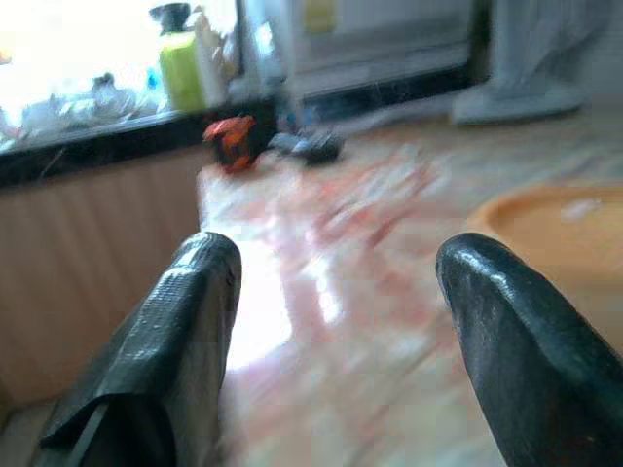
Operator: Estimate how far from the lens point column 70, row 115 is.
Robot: Depth: 110.7 cm.
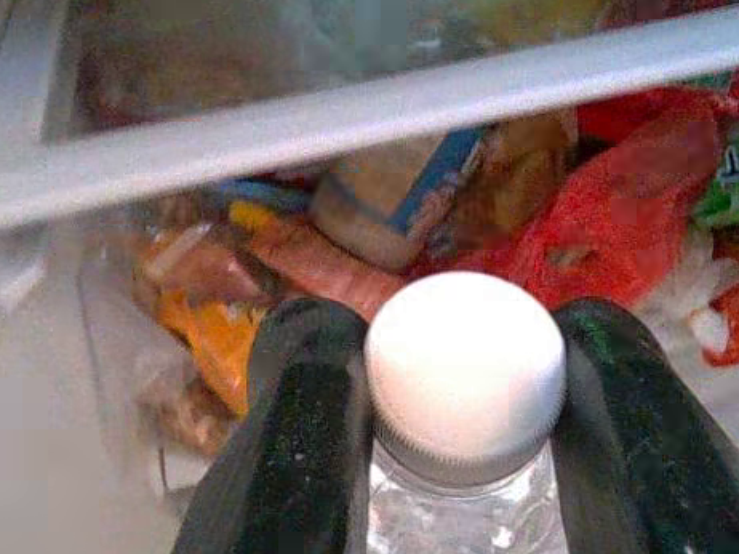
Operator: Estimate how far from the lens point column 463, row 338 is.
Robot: Depth: 8.5 cm.
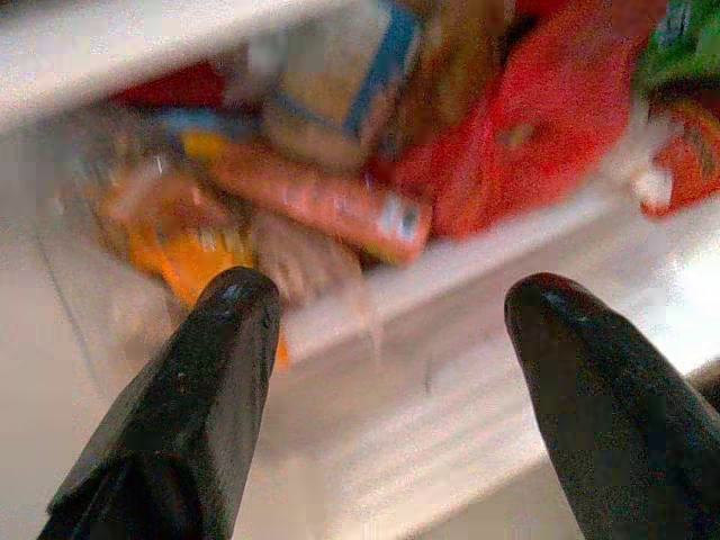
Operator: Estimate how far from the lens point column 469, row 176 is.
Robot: Depth: 29.5 cm.
